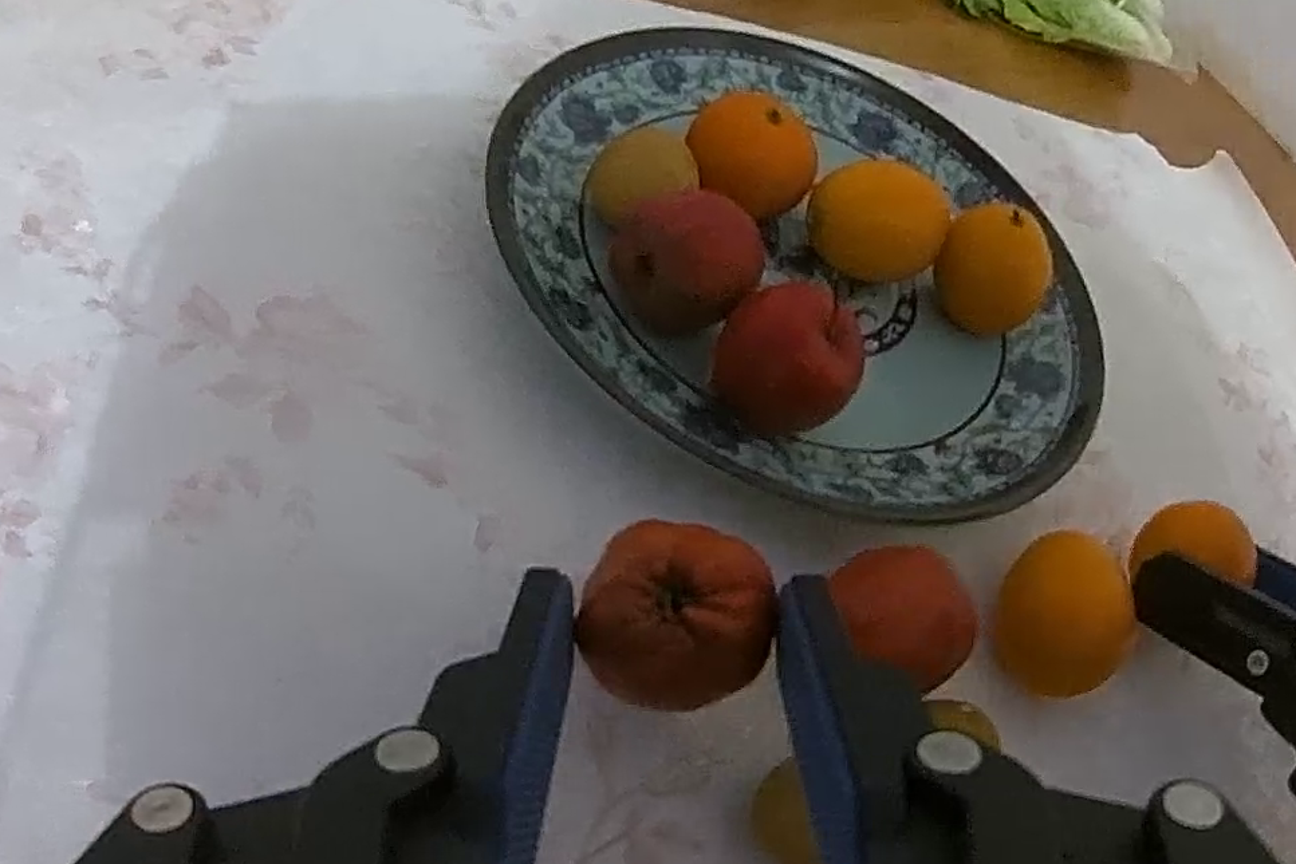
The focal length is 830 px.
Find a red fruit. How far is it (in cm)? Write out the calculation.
Position in the image: (786, 367)
Edge pixels: (788, 283), (788, 434)
Size in the image = 434 - 283 = 151 px
True size ~ 3.0 cm
Distance = focal length * true size / size in the image = 830 * 3.0 / 151 = 16.5 cm
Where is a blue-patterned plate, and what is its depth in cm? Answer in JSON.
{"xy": [957, 427], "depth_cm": 19.2}
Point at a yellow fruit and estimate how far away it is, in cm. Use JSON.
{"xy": [875, 216], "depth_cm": 19.7}
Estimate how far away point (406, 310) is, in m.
0.176
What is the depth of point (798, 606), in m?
0.108
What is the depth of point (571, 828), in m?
0.124
